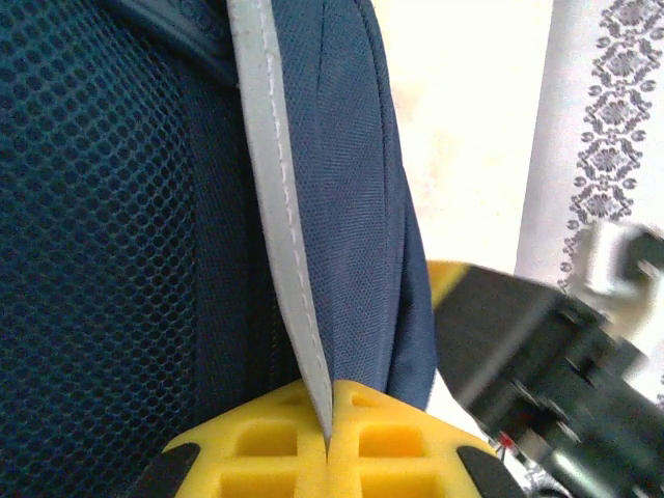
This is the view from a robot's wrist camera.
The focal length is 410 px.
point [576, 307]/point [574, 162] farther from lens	point [574, 162]
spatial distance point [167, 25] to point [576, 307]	165 mm
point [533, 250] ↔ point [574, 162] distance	133 mm
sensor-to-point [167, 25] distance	66 mm
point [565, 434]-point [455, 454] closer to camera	point [455, 454]
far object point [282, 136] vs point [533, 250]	point [533, 250]
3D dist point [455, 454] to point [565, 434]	121 mm
